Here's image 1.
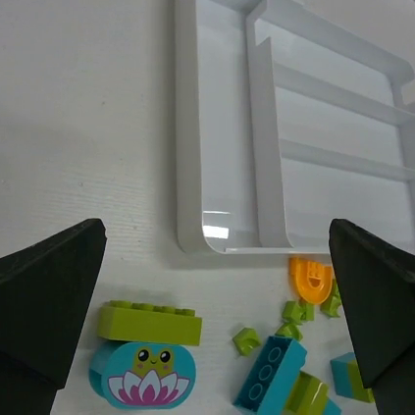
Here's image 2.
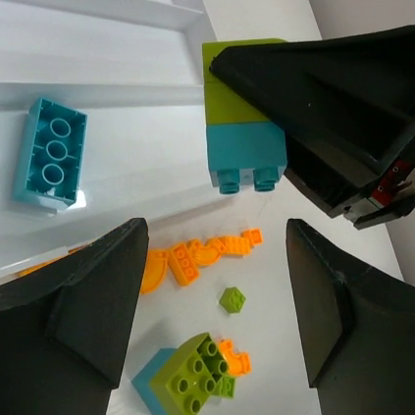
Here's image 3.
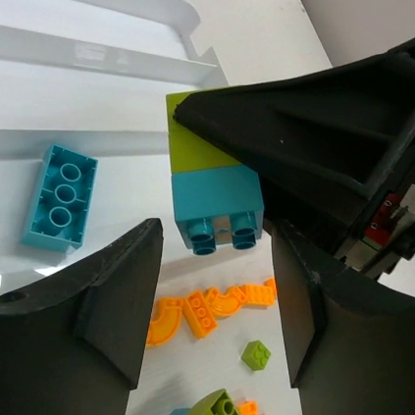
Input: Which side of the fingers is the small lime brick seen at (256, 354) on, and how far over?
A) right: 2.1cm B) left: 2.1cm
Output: A) right: 2.1cm
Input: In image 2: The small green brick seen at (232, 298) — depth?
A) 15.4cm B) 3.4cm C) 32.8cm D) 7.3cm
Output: C) 32.8cm
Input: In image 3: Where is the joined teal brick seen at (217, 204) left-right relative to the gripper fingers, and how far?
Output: Left: 0.1cm.
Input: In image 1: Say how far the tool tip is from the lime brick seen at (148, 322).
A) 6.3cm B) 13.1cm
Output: B) 13.1cm
